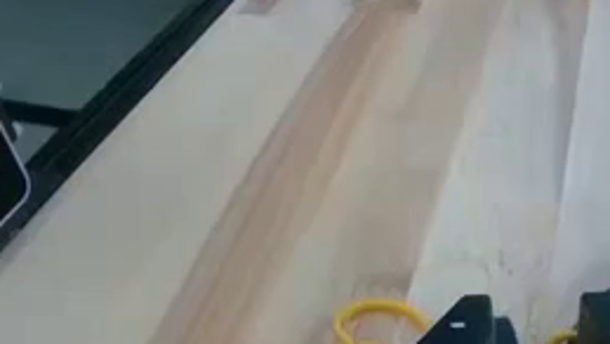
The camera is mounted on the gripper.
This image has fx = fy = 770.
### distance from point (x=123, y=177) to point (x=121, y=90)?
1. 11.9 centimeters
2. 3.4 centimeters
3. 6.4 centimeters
3

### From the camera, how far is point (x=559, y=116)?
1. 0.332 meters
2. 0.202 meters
1

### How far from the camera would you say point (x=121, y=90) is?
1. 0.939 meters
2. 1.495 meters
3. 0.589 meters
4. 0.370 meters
4

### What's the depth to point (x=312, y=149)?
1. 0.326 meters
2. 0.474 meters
1

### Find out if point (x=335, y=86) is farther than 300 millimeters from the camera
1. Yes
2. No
1

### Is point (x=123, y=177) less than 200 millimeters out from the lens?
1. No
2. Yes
1

